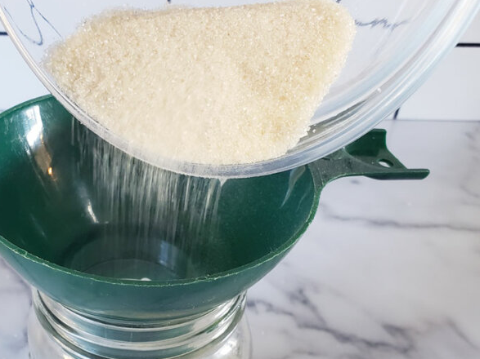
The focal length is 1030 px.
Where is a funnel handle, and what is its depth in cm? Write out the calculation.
Pixel: (365, 161)
Endpoints: (310, 164), (428, 170)
Span in the image = √((428 − 310)² + (170 − 164)²) = 118 px
Physical span ≈ 4.9 cm
Depth = focal length × physical span / span in the image = 1030 × 4.9 / 118 = 42.8 cm
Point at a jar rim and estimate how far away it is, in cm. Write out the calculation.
Pixel: (136, 336)
Endpoints: (42, 327), (229, 336)
Span in the image = √((229 − 42)² + (336 − 327)²) = 187 px
Physical span ≈ 7.6 cm
Depth = focal length × physical span / span in the image = 1030 × 7.6 / 187 = 41.9 cm
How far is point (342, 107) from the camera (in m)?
0.423
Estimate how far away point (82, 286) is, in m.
0.358
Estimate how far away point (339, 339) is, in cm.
58.0
